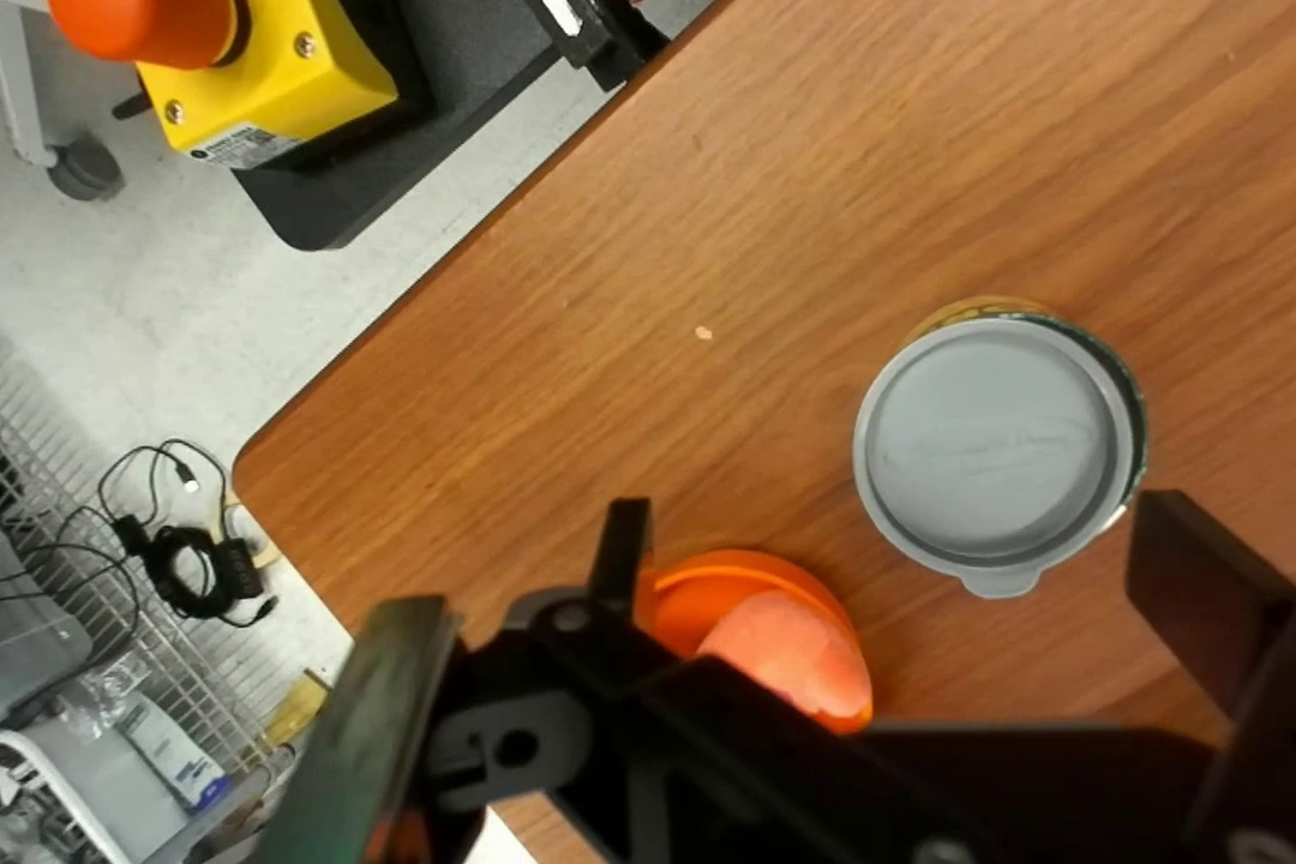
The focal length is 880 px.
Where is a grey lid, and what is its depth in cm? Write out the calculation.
Location: (996, 430)
Edges: (897, 545), (1090, 352)
Apparent size = √((1090 − 897)² + (545 − 352)²) = 273 px
Actual size ≈ 6.6 cm
Distance = focal length × actual size ÷ apparent size = 880 × 6.6 ÷ 273 = 21.3 cm
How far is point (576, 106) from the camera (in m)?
1.037
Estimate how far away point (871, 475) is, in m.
0.228
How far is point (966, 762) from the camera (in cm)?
8.8
